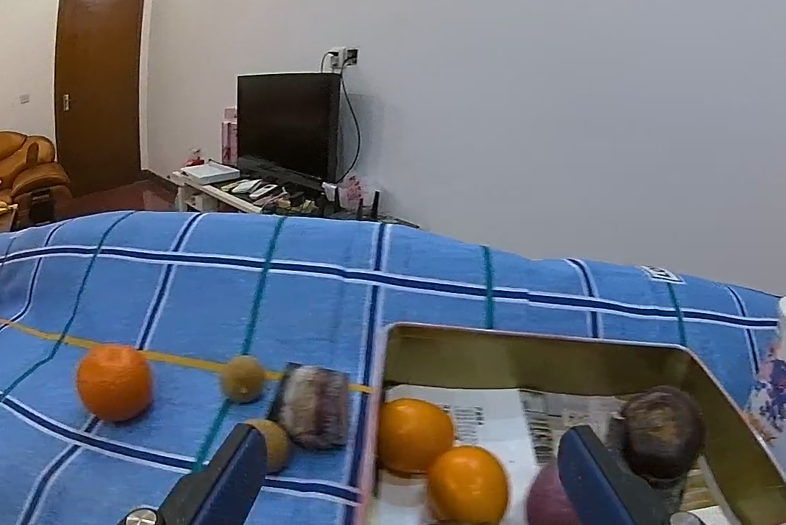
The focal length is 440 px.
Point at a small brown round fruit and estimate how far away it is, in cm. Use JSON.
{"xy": [244, 379], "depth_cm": 23.2}
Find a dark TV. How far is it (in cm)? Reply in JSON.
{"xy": [287, 113], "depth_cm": 171.4}
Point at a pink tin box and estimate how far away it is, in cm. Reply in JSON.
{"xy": [746, 480], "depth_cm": 17.3}
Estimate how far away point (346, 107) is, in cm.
166.8
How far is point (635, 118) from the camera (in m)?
1.003
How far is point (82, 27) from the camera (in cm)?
253.7
